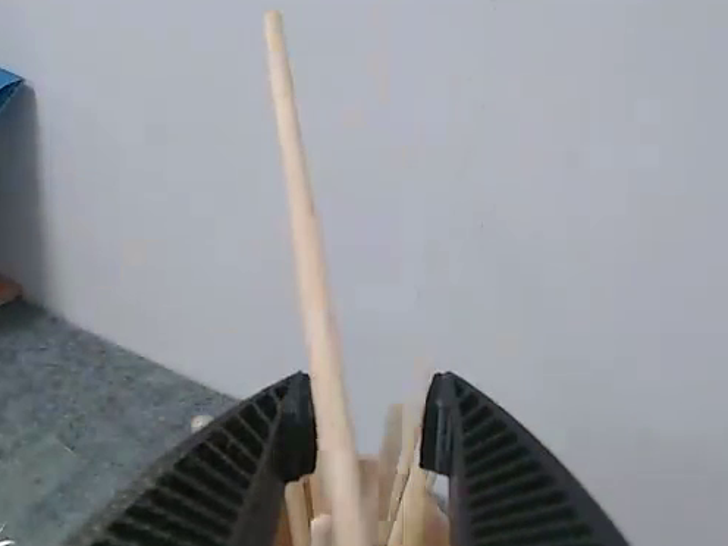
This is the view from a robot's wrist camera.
Tell which is farther away: point (x=33, y=338) or point (x=570, y=426).
=> point (x=33, y=338)
How much greater is the camera distance to point (x=27, y=84) than to point (x=623, y=46) in inches?
=> 7.2
please estimate depth for point (x=579, y=436)
Answer in inches.
=> 15.0
Estimate how far from the lens point (x=201, y=2) is. Answer in inches.
=> 15.2
At what distance from the camera does point (x=436, y=357) appear in inches?
=> 16.0
Measure how far point (x=570, y=426) and point (x=436, y=357) are from each other. Answer in inches.
=> 3.4
